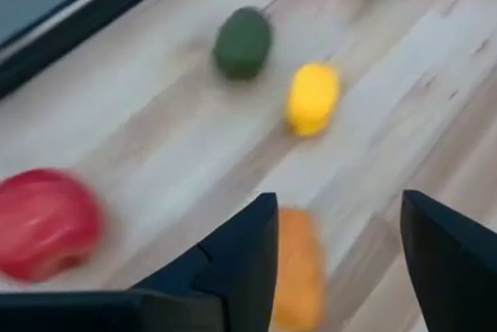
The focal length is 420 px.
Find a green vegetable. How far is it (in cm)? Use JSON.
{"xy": [244, 36], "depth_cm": 37.9}
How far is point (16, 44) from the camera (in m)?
0.39
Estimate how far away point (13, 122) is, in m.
0.37
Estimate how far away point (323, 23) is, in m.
0.45
